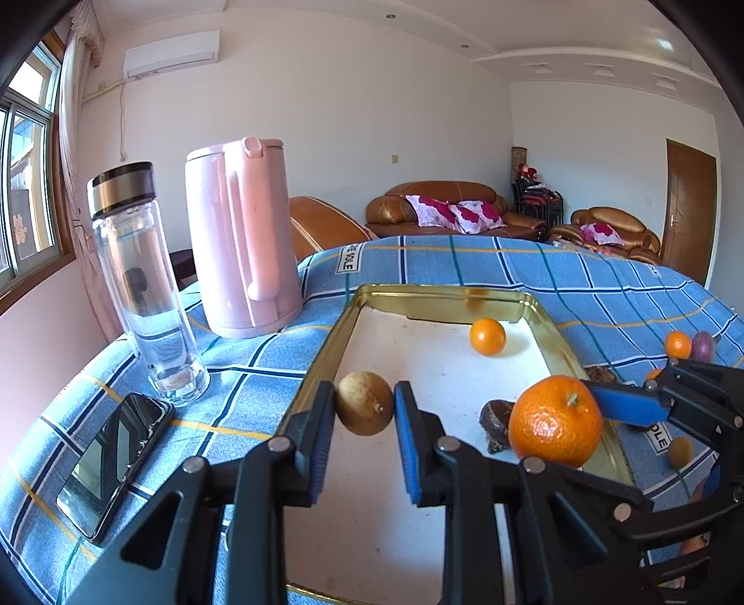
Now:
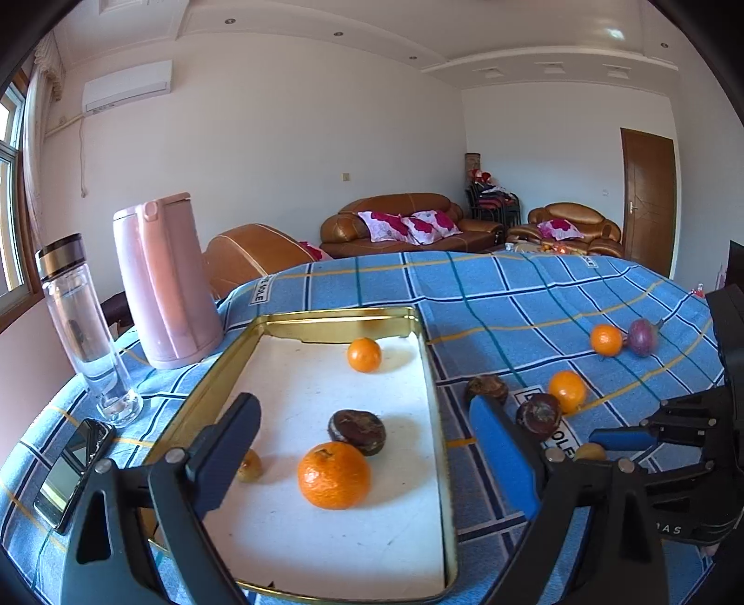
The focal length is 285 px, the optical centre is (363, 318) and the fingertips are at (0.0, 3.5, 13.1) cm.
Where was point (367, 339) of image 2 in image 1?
[492, 320]
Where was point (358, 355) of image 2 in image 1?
[485, 336]
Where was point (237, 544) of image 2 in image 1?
[388, 560]
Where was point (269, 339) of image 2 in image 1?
[371, 312]
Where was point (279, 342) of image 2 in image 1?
[382, 316]
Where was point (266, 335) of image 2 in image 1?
[367, 307]
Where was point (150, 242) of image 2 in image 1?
[249, 183]
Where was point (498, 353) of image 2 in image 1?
[596, 347]
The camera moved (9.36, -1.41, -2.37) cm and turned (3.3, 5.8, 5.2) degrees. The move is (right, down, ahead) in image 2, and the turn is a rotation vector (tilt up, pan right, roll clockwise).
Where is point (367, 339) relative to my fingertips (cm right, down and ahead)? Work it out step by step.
Same point in image 1: (492, 320)
Lens distortion: too large to triangulate
Estimated depth ~ 28.3 cm
Right of the camera = (x - centre x) * depth / focal length = (367 - 363) * 28.3 / 285 = 0.4 cm
Down from the camera = (y - centre y) * depth / focal length = (339 - 318) * 28.3 / 285 = 2.1 cm
From the fingertips = (right, down, depth) - fingertips = (0.4, 2.1, 28.3) - (0.0, 3.5, 13.1) = (0.4, -1.4, 15.2) cm
Would closing now pinch that exact spot? no
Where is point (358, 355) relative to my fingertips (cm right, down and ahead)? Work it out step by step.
Same point in image 1: (485, 336)
Lens distortion: too large to triangulate
Estimated depth ~ 27.4 cm
Right of the camera = (x - centre x) * depth / focal length = (358 - 363) * 27.4 / 285 = -0.5 cm
Down from the camera = (y - centre y) * depth / focal length = (355 - 318) * 27.4 / 285 = 3.6 cm
From the fingertips = (right, down, depth) - fingertips = (-0.5, 3.6, 27.4) - (0.0, 3.5, 13.1) = (-0.5, 0.1, 14.3) cm
Would closing now pinch that exact spot? no
